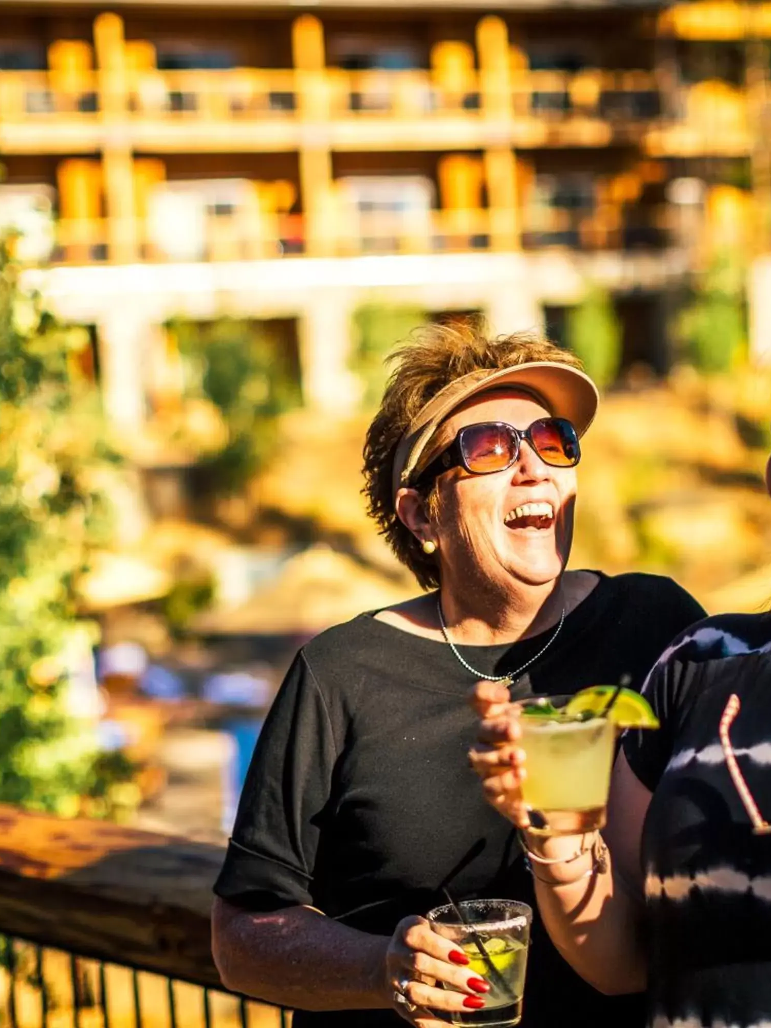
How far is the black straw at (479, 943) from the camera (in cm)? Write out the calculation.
Edge pixels: (446, 889), (505, 988)
Real span: about 15.4 cm
Span in the image = sqrt((505 - 446)^2 + (988 - 889)^2) = 115 px
Focal length: about 1490 px
Distance = focal length * real span / span in the image = 1490 * 15.4 / 115 = 199.5 cm
